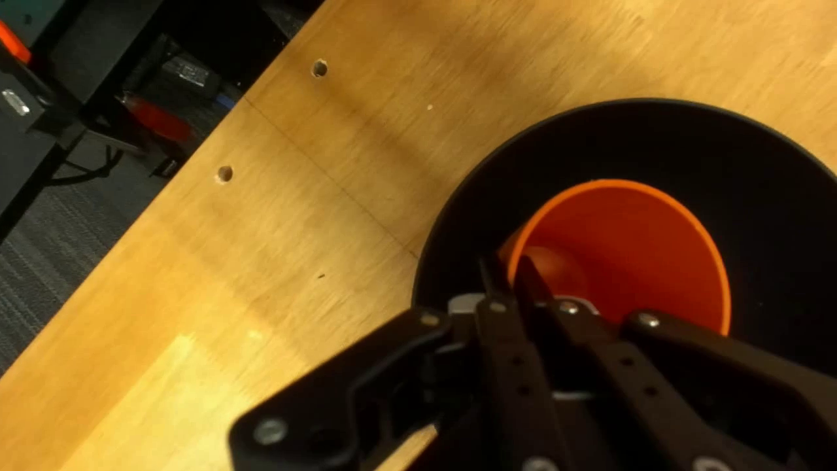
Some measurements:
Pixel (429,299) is 6.2 centimeters above the table.
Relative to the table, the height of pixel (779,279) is 3.5 centimeters.
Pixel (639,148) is 4.7 centimeters above the table.
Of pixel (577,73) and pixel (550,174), pixel (550,174) is higher.
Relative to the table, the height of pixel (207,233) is 0.0 centimeters.
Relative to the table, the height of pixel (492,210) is 4.7 centimeters.
